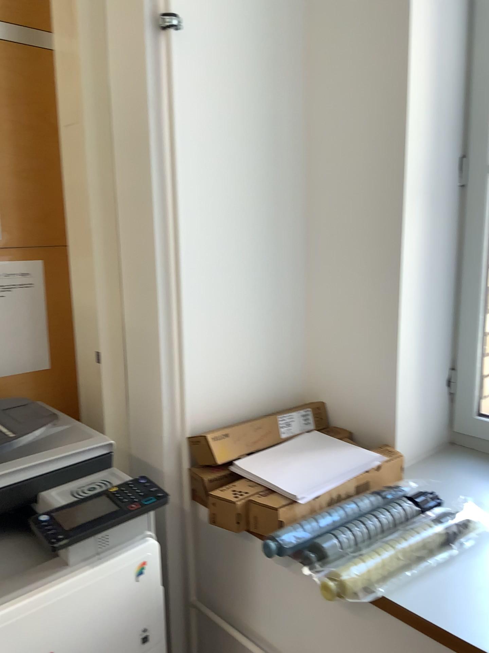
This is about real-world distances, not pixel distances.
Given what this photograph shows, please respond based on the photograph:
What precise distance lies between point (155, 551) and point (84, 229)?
761mm

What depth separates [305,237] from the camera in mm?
1567

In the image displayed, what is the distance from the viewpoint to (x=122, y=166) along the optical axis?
1.29 meters

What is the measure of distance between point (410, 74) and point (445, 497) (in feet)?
3.33

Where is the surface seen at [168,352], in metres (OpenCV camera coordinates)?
(-0.18, 0.08, 1.27)

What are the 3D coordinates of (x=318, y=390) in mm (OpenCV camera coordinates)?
(224, 212, 1620)

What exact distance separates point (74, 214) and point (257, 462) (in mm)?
753

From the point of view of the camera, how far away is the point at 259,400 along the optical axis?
1.52 m

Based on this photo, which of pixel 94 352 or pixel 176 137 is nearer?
pixel 176 137

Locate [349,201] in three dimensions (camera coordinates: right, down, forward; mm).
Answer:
(284, -317, 1462)

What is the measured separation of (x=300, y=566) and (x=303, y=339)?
27.6 inches

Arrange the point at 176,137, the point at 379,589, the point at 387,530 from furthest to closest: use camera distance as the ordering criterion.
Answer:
the point at 176,137
the point at 387,530
the point at 379,589

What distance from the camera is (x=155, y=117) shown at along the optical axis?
3.88ft

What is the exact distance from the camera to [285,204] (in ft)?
4.89

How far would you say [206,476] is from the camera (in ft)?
4.15

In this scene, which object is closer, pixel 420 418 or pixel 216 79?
pixel 216 79

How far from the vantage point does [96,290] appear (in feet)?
4.45

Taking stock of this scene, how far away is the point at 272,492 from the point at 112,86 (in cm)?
99

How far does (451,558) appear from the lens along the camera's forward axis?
3.48ft

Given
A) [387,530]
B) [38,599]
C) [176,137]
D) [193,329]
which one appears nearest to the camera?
[38,599]

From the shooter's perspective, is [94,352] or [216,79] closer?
[216,79]

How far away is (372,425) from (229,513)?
20.3 inches

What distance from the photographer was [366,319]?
1.47 meters
